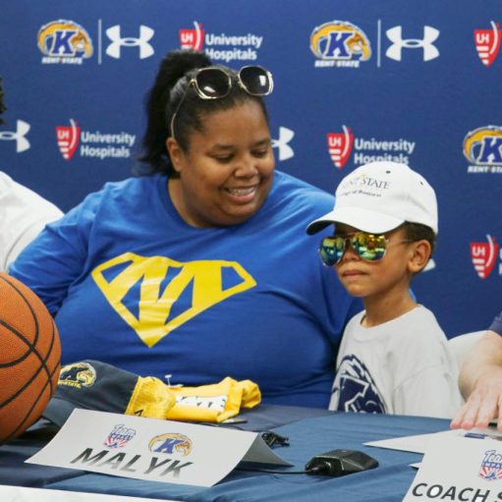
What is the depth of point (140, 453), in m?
2.75
